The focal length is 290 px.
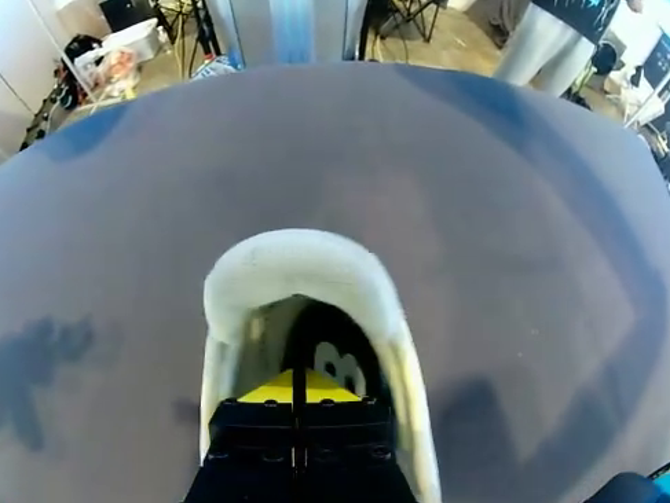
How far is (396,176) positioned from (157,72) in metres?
1.952

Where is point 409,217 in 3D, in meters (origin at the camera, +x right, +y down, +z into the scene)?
(0.052, -0.023, 0.197)

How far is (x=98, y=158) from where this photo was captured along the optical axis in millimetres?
200

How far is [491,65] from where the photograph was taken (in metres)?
1.606

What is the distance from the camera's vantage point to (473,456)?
14.4cm

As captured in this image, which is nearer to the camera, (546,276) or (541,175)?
(546,276)

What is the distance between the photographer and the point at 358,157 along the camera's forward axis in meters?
0.211

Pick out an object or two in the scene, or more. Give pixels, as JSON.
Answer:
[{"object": "white heel collar", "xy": [303, 267]}, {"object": "dark insole", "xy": [339, 363]}]

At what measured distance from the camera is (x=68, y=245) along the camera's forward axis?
17.1 centimetres

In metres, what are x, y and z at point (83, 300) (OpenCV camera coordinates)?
(-0.190, 0.037, 0.158)

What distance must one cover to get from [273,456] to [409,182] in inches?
7.58

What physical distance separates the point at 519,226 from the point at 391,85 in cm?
17.1

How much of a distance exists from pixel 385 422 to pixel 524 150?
0.922 ft

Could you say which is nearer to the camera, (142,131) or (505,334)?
(505,334)

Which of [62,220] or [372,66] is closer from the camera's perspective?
[62,220]

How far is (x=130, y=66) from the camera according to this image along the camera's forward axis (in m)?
1.223

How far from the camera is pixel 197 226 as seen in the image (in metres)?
0.184

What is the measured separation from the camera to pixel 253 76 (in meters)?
0.239
